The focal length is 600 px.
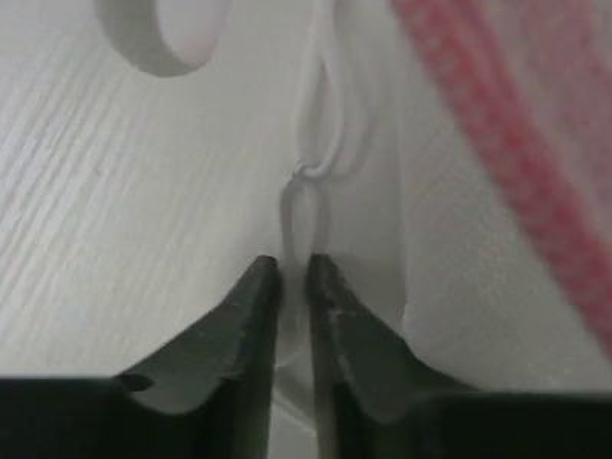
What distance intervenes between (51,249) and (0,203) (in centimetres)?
1.8

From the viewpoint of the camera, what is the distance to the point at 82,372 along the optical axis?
155 millimetres

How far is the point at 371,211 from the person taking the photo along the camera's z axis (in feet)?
0.486

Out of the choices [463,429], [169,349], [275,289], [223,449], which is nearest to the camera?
[463,429]

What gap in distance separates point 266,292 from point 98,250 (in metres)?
0.053

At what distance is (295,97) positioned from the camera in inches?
5.88

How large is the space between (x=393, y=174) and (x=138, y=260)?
6.8cm

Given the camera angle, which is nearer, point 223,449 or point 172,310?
point 223,449

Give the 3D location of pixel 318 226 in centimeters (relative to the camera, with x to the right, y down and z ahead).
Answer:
(0.3, -0.1, 14.9)

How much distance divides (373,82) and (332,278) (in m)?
0.052

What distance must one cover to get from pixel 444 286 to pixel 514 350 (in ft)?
0.074

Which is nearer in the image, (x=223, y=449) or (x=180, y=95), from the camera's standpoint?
(x=223, y=449)

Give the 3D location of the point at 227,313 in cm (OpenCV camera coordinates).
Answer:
(-1.4, 1.5, 10.7)

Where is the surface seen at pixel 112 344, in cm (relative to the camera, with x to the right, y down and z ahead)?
(-4.9, 2.9, 15.4)

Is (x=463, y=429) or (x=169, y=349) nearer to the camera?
(x=463, y=429)

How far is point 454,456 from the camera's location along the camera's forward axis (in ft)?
0.108

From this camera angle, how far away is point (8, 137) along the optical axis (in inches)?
6.08

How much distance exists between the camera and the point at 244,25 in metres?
0.150

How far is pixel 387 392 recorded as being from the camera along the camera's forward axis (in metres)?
0.074

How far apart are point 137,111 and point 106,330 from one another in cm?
5.6

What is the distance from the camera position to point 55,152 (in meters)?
0.154

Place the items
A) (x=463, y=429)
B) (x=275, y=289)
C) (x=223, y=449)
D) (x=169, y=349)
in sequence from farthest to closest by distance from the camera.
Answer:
(x=275, y=289) > (x=169, y=349) > (x=223, y=449) > (x=463, y=429)

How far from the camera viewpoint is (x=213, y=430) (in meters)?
0.057
